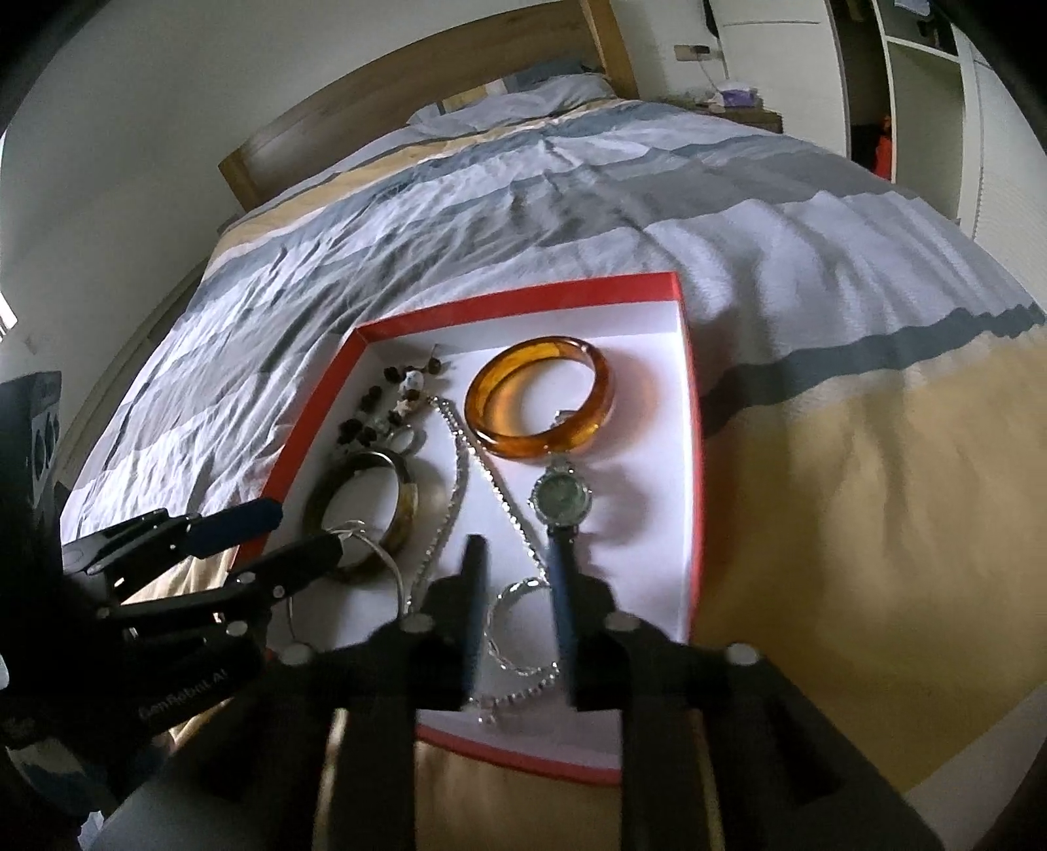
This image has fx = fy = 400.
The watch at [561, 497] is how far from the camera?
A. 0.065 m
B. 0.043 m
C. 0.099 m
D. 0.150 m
D. 0.150 m
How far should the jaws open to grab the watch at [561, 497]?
0.022 m
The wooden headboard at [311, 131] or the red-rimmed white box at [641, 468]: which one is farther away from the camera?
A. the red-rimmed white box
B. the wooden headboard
B. the wooden headboard
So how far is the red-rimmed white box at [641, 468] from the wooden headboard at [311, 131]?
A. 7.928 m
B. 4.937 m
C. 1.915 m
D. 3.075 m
C. 1.915 m
